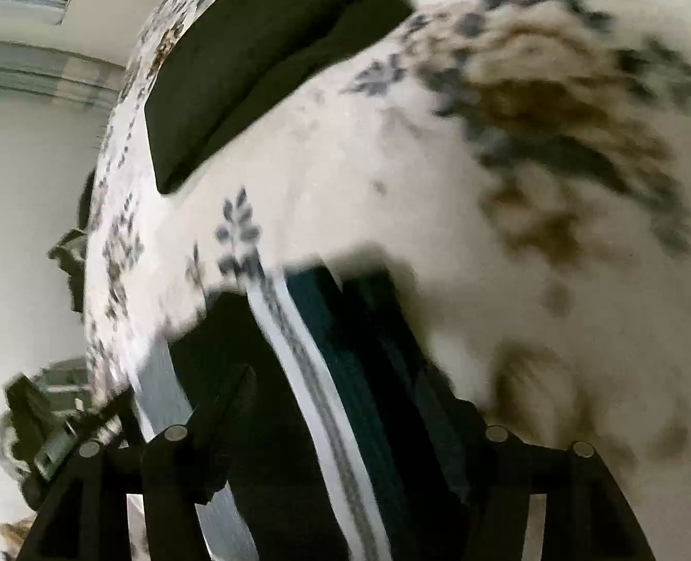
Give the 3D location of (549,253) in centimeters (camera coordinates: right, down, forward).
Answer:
(7.9, -1.1, 10.4)

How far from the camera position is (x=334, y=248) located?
0.161m

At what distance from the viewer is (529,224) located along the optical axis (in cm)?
10.8

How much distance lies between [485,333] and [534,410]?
0.040 metres

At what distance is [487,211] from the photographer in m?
0.118

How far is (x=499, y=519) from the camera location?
0.044m

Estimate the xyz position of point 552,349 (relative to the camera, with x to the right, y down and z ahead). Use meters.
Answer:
(0.081, 0.026, 0.102)

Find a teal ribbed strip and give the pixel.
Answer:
[338,351]

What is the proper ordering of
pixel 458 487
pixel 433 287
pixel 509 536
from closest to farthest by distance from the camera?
pixel 509 536 < pixel 458 487 < pixel 433 287

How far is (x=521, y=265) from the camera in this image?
0.363 ft

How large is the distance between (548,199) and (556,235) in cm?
1.4

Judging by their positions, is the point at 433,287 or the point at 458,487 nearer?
the point at 458,487

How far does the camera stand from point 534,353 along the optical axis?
107mm

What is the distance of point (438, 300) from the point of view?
0.428ft

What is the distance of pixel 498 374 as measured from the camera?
0.115 meters

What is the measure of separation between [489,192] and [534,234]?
26mm

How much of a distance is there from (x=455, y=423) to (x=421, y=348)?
54 millimetres

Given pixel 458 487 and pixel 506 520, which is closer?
pixel 506 520
